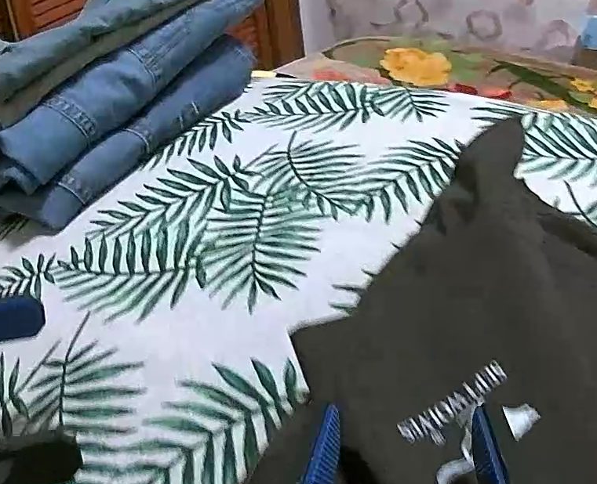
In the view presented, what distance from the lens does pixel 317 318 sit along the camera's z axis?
21.6cm

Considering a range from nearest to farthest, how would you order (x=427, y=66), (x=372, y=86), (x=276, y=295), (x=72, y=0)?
(x=276, y=295), (x=372, y=86), (x=72, y=0), (x=427, y=66)

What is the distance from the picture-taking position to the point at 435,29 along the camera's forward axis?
1.948 meters

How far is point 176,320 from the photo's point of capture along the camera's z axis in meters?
0.231

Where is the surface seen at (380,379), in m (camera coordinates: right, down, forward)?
(0.027, 0.047, 0.162)

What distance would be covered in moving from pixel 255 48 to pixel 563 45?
1.232 meters

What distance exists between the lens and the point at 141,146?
14.75 inches

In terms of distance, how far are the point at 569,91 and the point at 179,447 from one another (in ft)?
3.892

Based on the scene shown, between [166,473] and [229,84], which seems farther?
[229,84]

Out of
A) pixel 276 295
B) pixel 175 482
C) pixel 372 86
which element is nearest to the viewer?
pixel 175 482

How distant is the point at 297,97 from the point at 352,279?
0.240 meters

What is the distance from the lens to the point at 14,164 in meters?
0.311

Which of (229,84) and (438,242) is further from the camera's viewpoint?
(229,84)

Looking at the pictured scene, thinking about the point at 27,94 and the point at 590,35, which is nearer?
the point at 27,94

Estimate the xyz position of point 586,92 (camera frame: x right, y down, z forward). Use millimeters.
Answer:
(676, -390, 1017)

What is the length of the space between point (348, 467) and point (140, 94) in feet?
1.076

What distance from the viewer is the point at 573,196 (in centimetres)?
25.5

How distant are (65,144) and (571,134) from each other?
36.6 cm

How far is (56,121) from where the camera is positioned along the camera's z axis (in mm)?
323

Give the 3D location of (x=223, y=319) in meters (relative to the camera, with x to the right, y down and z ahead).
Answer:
(-0.035, 0.035, 0.226)

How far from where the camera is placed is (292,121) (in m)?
0.383

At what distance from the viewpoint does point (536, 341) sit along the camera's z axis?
0.519 feet

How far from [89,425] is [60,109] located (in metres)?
0.236
